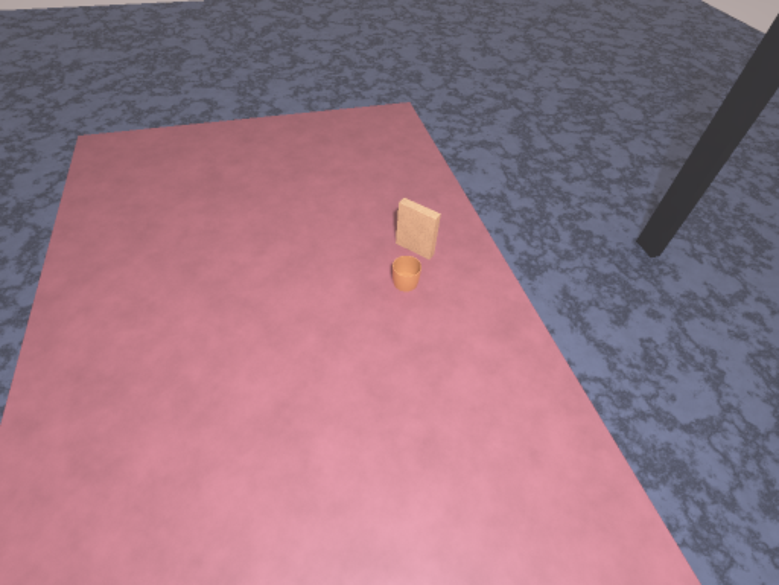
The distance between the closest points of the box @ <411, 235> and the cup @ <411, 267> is 5.5 cm.
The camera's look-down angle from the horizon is 50°.
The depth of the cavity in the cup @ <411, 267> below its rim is 4.4 cm.
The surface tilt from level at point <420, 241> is 90°.
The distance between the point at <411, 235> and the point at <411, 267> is 7.2 cm.
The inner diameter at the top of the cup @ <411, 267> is 5.4 cm.
